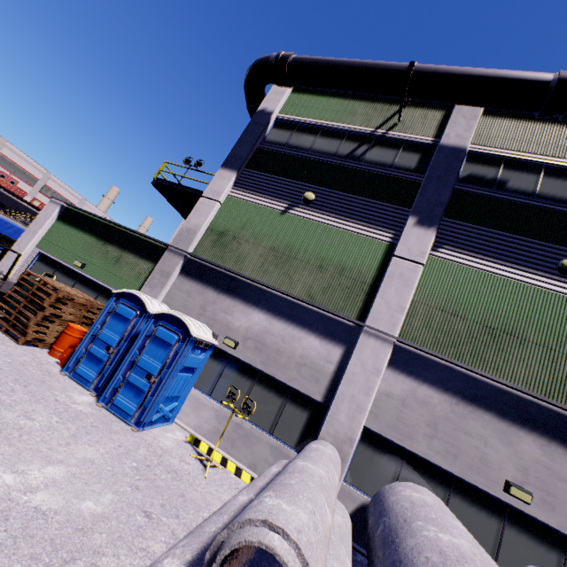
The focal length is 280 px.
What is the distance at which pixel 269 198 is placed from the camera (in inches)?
445

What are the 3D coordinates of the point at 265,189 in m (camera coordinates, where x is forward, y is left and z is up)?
(11.54, 0.74, 3.84)

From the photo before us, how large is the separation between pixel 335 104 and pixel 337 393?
11.8m

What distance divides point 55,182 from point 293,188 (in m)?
66.8

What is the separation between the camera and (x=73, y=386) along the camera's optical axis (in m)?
7.65

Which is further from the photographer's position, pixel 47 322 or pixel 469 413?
pixel 47 322

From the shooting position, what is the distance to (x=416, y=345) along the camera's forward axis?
792 centimetres

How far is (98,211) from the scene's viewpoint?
6619 cm

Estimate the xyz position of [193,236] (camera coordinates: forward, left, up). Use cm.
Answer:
(1118, 355, 183)

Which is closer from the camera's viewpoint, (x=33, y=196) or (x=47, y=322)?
(x=47, y=322)

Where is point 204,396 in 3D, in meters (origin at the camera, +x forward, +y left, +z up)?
(8.98, 2.51, -3.58)

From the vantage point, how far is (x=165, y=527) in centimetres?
446

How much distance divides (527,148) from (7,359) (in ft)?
55.5

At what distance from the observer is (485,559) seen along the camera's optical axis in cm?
379

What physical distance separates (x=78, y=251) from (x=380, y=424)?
45.3 ft

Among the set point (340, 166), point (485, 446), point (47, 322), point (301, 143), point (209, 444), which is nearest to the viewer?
point (485, 446)

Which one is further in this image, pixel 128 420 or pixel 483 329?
pixel 483 329

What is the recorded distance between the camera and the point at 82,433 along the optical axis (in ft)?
19.0

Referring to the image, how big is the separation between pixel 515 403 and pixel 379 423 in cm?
338

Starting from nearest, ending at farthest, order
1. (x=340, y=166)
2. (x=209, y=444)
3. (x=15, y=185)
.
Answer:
(x=209, y=444) → (x=340, y=166) → (x=15, y=185)

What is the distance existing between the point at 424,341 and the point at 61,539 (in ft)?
27.4

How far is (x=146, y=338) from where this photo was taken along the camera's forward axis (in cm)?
782

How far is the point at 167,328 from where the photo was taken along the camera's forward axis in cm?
777
